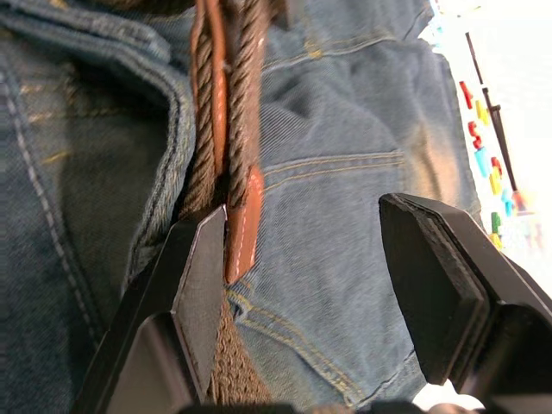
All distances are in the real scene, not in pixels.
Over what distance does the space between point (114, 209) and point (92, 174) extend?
13 mm

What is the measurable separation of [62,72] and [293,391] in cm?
15.8

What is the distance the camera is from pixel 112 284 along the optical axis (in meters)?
0.11

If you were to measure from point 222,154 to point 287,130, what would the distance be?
0.08 m

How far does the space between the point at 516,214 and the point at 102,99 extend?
2.088 feet

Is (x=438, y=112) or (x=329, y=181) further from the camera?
(x=438, y=112)

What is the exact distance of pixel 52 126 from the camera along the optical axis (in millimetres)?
100

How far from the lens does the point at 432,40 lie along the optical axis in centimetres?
41.6

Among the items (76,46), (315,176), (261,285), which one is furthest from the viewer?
(315,176)

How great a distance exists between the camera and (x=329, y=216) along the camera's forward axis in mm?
200

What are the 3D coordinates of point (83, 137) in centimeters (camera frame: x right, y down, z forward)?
(-6.1, -2.1, 10.6)

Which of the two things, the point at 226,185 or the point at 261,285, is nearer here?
the point at 226,185

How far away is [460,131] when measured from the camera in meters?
0.42

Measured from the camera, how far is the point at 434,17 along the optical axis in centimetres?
41.7

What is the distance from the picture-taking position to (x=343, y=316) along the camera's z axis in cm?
19.6

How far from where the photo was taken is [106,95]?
111 mm

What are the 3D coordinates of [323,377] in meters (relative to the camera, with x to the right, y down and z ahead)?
(0.025, 0.090, 0.174)

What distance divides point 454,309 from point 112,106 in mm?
114

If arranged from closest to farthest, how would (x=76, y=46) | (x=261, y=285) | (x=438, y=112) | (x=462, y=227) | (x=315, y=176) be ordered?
(x=462, y=227), (x=76, y=46), (x=261, y=285), (x=315, y=176), (x=438, y=112)

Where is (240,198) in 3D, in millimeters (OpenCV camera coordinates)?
(-11, -2, 106)

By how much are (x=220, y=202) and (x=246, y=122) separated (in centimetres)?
2.6

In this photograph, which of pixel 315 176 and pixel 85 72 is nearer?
pixel 85 72

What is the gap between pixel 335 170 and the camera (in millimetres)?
210
